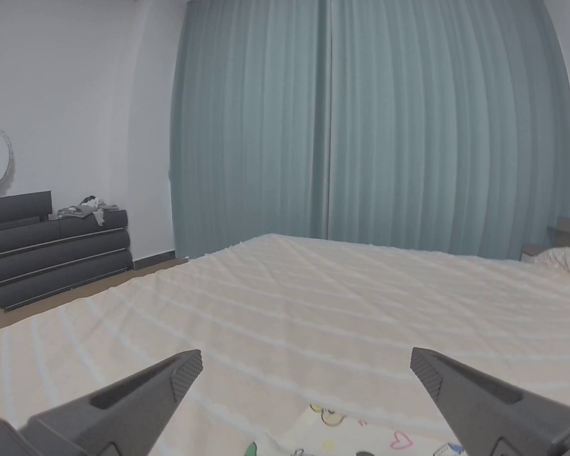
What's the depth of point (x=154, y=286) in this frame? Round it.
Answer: Approximately 0.6 meters.
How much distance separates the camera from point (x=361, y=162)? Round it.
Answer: That's 1.3 meters.
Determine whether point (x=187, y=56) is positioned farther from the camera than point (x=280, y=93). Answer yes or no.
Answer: Yes.
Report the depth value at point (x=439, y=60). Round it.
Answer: Approximately 1.0 meters.
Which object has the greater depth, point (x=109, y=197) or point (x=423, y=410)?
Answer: The farther one is point (x=109, y=197).
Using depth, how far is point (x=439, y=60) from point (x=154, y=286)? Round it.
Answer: Around 1.8 meters.
